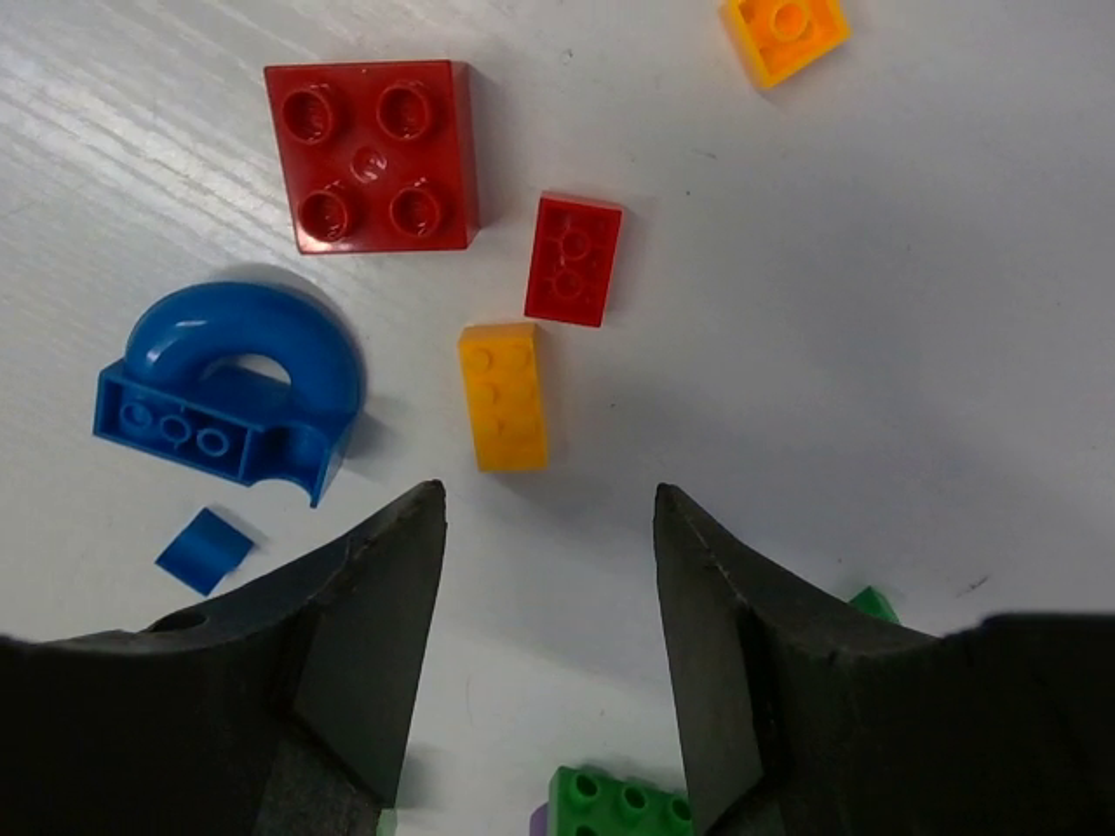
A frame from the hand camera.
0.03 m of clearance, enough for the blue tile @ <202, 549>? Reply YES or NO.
YES
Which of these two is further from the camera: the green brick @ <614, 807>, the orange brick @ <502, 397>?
green brick
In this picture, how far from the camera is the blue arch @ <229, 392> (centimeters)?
14.5
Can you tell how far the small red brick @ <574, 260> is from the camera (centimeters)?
13.3
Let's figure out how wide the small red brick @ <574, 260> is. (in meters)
0.016
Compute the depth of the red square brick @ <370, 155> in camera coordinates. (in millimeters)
118
